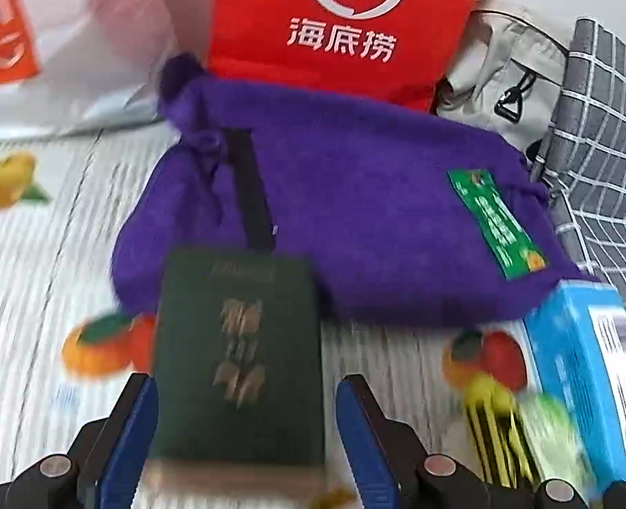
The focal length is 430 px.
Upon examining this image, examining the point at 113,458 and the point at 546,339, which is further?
the point at 546,339

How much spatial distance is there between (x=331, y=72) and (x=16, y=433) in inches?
14.82

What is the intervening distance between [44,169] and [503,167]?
0.42m

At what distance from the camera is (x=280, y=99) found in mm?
368

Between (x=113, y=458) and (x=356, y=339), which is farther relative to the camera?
(x=356, y=339)

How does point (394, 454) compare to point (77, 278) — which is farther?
point (77, 278)

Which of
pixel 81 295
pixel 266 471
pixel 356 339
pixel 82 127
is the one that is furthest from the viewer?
pixel 82 127

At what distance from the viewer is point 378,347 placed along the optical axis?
0.905ft

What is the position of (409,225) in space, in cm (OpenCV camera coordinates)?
(8.1, -2.4, 34.7)

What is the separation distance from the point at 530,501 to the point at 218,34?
1.236ft

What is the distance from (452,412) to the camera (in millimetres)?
263

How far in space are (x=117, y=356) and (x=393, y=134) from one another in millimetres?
320

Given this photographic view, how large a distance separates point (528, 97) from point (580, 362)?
291 mm

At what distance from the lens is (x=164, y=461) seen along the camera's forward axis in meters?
0.15

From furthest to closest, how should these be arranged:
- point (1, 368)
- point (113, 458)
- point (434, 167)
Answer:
point (434, 167)
point (1, 368)
point (113, 458)

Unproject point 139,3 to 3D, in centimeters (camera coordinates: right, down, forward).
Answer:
(-12.3, -19.4, 26.3)

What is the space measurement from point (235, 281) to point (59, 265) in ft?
0.45

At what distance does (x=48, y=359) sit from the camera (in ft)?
0.69

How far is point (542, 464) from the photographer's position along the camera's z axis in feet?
0.69

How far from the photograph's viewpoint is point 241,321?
7.53 inches

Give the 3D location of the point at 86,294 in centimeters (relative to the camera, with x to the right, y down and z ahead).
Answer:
(-14.2, 2.4, 24.1)

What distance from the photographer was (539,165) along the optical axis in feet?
1.38

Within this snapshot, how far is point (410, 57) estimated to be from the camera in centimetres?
36.3
